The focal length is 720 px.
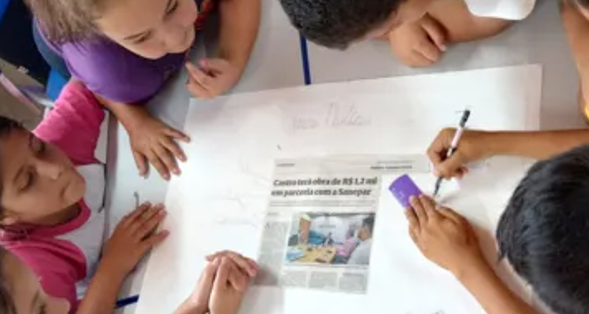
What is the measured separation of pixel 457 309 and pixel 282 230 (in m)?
0.23

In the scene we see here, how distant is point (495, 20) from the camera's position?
81cm

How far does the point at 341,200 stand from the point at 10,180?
0.40 metres

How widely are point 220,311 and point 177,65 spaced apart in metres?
0.37

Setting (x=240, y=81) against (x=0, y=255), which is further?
(x=240, y=81)

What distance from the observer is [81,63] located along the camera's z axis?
0.95 m

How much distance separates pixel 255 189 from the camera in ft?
2.86

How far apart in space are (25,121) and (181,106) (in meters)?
0.58

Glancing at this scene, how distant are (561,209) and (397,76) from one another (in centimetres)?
37

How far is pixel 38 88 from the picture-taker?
1213mm

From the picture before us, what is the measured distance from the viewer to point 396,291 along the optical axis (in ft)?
2.42

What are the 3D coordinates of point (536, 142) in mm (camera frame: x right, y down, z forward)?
(246, -14, 726)

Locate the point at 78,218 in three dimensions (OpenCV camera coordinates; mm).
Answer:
(-282, 82, 961)

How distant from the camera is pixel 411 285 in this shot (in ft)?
2.40

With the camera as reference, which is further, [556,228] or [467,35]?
[467,35]

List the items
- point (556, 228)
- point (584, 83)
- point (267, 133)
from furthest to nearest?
1. point (267, 133)
2. point (584, 83)
3. point (556, 228)

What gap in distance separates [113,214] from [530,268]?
0.60 meters

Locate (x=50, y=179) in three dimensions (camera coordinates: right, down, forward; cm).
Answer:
(-30, 3, 91)

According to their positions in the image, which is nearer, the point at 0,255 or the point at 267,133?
the point at 0,255

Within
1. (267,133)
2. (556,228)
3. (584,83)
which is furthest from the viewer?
(267,133)

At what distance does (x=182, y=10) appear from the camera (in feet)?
2.79

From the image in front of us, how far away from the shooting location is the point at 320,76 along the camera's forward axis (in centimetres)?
90

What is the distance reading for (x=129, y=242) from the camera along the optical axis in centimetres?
91
